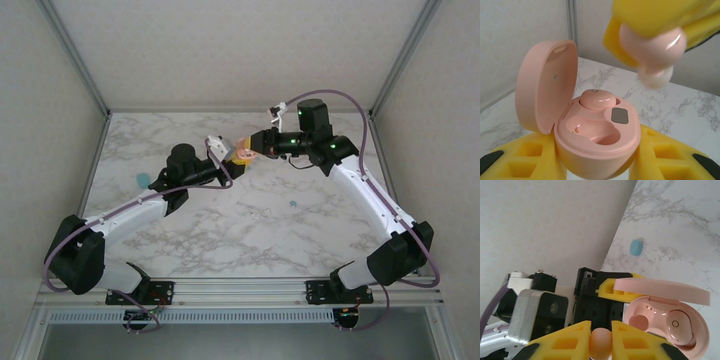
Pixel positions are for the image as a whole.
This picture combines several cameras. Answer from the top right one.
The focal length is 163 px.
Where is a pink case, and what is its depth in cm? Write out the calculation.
Pixel: (597, 151)
Edge pixels: (524, 58), (626, 168)
Size in the image = sqrt((626 - 524)^2 + (168 - 58)^2) = 150 px
True size: about 5.9 cm
Depth = focal length * true size / size in the image = 163 * 5.9 / 150 = 6.4 cm
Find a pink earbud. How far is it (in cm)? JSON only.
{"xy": [652, 48], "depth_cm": 4.5}
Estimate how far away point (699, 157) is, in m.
0.060
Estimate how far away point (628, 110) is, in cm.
8.9
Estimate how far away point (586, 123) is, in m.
0.079
